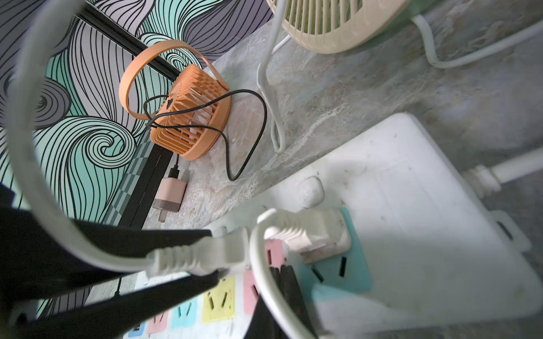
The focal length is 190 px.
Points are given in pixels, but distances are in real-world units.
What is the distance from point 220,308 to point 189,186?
0.217 metres

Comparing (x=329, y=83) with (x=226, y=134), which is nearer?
(x=329, y=83)

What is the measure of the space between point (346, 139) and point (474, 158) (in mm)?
70

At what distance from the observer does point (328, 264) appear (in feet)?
0.302

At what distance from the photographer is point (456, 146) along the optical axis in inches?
3.96

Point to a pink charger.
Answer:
(170,194)

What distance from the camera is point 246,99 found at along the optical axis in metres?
0.282

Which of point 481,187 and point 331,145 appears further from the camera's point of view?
point 331,145

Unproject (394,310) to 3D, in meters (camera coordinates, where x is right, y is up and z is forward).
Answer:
(0.047, -0.053, 0.075)

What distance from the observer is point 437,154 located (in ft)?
0.264

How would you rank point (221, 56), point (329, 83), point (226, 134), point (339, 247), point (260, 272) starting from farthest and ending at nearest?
point (221, 56), point (226, 134), point (329, 83), point (339, 247), point (260, 272)

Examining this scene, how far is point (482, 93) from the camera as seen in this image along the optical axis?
0.331ft

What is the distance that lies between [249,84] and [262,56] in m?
0.049

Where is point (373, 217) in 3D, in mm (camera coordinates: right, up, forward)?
(45, -22, 88)

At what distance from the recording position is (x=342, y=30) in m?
0.129

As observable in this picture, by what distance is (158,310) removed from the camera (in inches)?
3.42

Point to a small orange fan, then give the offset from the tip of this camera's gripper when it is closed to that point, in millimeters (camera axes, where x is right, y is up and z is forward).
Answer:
(192, 116), offset (-122, 120, 181)

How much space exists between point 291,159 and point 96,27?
0.634 metres

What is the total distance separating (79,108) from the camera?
0.467 m
